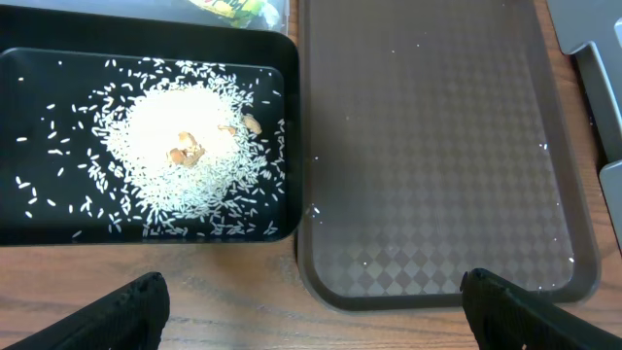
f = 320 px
In the eye-in-hand camera, how far vertically is the black tray located at column 59, row 44 from the gripper's approach line? I need it in millimetres. Count up as positive.
55
How far apart sideways are the gripper tips and the black tray located at column 59, row 44, and in what direction? I need it in millimetres. Use signs: + is right.
-226
how much further forward from fingertips to the black tray located at column 59, row 44
I need it in millimetres.
230
